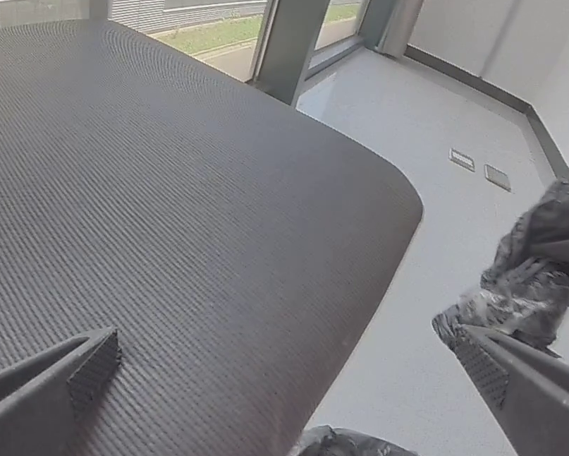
Query: What's the distance from my viewpoint to point (225, 238)?
Result: Around 15.3cm.
Query: Depth reading at point (292, 247)?
Result: It's about 16.1cm away.
Query: Could you work out the distance between point (321, 282) and point (292, 247)?
Result: My estimate is 2.0cm.
Query: What depth would a depth sensor at the camera report for point (321, 282)?
Result: Estimated at 15.3cm.
